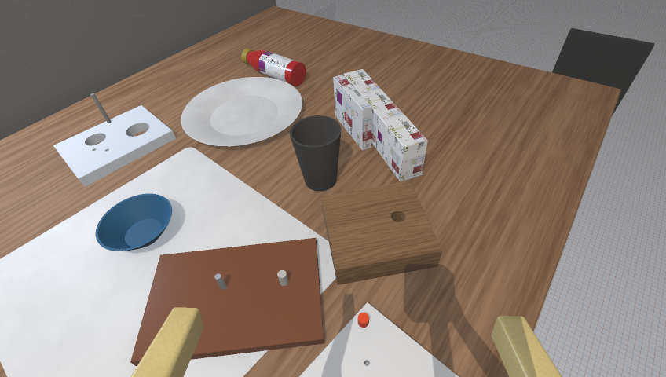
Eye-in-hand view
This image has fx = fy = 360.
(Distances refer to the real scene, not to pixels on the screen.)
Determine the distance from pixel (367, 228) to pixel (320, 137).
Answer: 0.151 meters
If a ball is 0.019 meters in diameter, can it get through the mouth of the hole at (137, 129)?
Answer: yep
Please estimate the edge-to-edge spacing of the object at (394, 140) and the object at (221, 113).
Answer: 0.074 meters
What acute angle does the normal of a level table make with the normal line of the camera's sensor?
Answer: 44°
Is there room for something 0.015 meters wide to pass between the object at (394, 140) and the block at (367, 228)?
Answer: yep
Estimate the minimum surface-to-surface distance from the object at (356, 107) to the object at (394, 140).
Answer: 0.005 meters
